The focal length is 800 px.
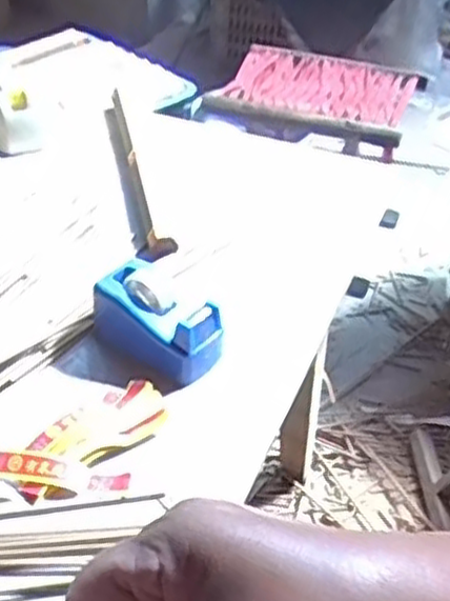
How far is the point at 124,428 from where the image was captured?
55.0 centimetres

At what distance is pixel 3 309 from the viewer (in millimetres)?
649

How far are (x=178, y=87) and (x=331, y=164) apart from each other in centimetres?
28.9

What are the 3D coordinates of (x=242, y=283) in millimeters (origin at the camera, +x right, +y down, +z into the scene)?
(34, -32, 1618)

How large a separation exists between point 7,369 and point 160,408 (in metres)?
0.125

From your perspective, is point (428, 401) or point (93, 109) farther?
point (428, 401)

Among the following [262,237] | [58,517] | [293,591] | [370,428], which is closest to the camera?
[293,591]

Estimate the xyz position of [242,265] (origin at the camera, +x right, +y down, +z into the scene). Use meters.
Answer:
(0.033, -0.066, 1.582)

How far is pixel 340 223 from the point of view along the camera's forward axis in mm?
1534

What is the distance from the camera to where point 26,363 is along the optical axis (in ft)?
1.955

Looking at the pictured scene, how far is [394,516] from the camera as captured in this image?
102.7 centimetres

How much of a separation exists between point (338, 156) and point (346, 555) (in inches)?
46.82

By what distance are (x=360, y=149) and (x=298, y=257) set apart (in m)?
0.330

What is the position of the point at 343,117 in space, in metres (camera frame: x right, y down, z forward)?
(0.191, -0.293, 1.342)

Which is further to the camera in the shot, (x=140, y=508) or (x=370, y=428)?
(x=370, y=428)

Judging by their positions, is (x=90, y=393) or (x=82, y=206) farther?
(x=82, y=206)

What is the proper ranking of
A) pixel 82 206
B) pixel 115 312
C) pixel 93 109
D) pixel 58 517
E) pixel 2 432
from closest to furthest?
pixel 58 517 → pixel 2 432 → pixel 115 312 → pixel 82 206 → pixel 93 109

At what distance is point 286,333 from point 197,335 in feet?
3.768

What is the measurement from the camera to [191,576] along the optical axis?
0.212 m

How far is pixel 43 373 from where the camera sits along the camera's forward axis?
59.8 centimetres

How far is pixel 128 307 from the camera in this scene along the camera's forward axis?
0.593 meters

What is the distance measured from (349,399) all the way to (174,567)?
3.271 feet

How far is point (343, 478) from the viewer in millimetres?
1065
